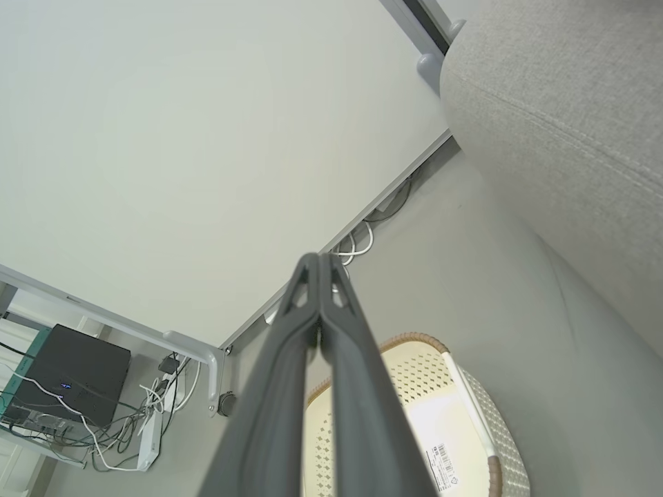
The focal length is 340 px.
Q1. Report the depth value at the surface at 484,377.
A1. 0.505 metres

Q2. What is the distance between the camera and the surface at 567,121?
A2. 0.217 metres

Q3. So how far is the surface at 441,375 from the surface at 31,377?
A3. 1.947 metres

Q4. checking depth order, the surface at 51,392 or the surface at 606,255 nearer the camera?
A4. The surface at 606,255

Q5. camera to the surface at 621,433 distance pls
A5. 0.364 metres

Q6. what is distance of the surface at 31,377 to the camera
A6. 1.519 metres

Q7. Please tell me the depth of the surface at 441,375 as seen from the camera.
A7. 0.493 metres

